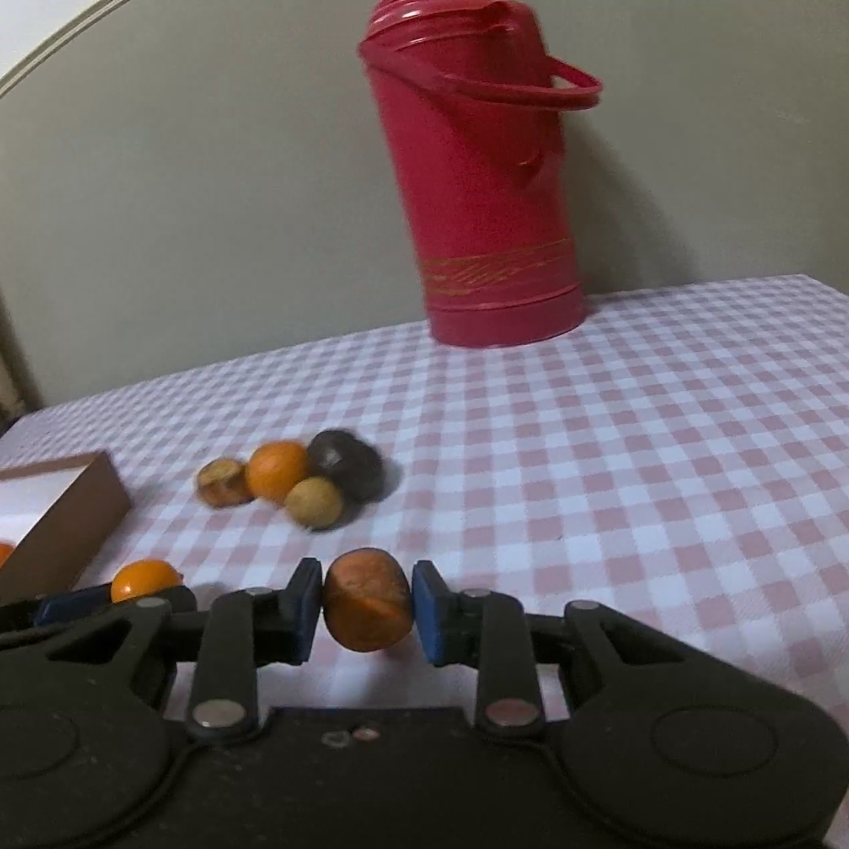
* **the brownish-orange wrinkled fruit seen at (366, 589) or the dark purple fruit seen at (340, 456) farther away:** the dark purple fruit
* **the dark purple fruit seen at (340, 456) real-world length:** 4.4cm
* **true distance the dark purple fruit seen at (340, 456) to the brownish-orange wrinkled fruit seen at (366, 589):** 12.1cm
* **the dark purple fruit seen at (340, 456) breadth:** 2.5cm
